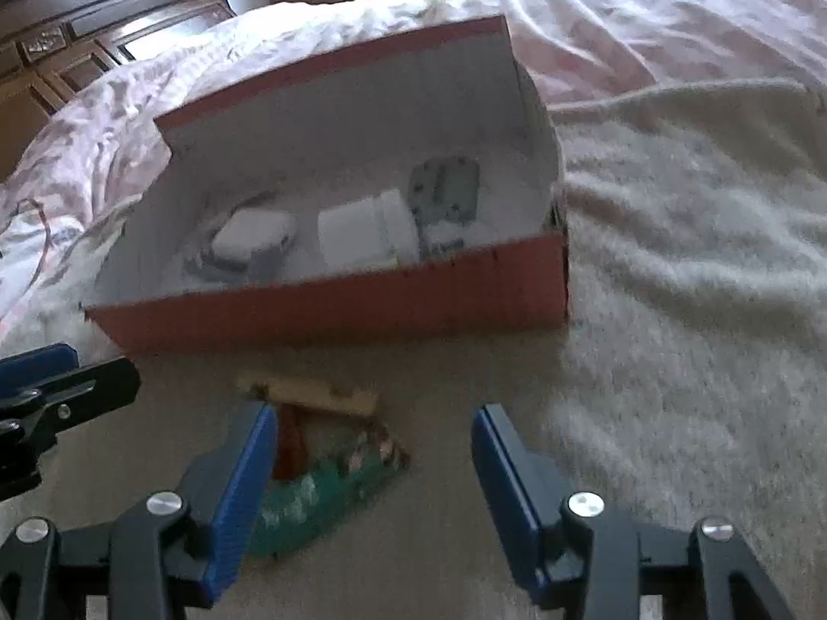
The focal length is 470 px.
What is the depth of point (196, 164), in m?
0.358
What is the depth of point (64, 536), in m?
0.066
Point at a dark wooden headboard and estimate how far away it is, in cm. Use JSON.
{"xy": [45, 26], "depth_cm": 94.8}
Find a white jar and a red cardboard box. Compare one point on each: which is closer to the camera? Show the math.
White jar: pixel (362, 235), depth ≈ 22.2 cm
Red cardboard box: pixel (328, 129), depth ≈ 32.1 cm
Depths: 22.2 < 32.1
Answer: white jar
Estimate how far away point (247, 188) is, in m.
0.370
